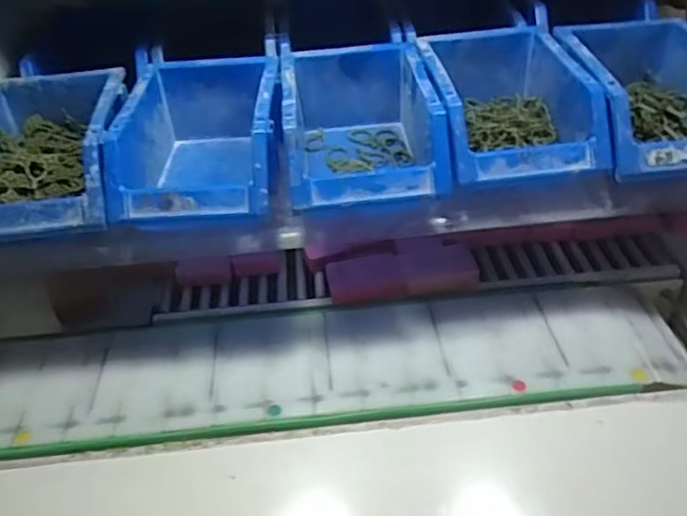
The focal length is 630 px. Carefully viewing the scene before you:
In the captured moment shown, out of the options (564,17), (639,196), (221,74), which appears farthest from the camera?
(564,17)

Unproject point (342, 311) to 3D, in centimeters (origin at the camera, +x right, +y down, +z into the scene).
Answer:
(-0.1, 4.9, 57.7)

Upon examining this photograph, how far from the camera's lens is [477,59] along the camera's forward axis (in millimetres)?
601

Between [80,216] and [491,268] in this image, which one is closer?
[80,216]

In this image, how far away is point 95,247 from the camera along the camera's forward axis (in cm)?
50.2

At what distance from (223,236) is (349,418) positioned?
17.4cm

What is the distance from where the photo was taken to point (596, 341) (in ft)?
1.725

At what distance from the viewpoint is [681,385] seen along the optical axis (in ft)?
1.617

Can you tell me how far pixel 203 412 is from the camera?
0.489m

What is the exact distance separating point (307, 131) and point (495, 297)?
0.768 feet

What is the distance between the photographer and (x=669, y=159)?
49.0 centimetres

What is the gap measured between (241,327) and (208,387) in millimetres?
72

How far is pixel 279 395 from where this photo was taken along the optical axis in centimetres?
49.7

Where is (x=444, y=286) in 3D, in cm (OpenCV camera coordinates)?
(9.5, 2.7, 59.1)

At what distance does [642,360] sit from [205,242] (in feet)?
1.199

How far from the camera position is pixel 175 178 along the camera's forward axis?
1.849 ft

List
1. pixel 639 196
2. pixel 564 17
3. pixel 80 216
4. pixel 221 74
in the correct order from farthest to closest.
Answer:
pixel 564 17, pixel 221 74, pixel 639 196, pixel 80 216

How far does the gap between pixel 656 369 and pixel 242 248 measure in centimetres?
34.6

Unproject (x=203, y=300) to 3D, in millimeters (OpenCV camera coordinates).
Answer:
(-135, 41, 604)

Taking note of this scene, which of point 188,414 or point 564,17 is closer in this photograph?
point 188,414

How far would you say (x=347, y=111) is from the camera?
607 millimetres

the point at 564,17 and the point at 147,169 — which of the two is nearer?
the point at 147,169

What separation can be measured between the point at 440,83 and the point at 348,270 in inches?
7.61
